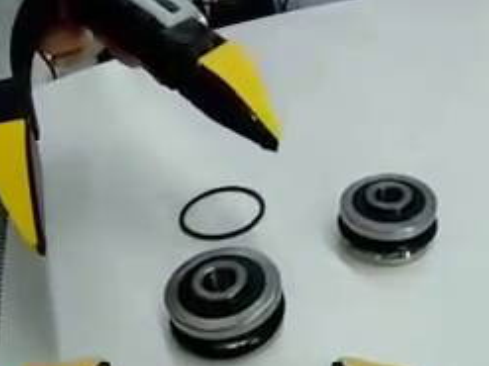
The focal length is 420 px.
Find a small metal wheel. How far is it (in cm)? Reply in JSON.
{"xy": [224, 299], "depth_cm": 13.6}
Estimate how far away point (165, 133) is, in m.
0.323
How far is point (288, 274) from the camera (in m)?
0.166
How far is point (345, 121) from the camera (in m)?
0.278
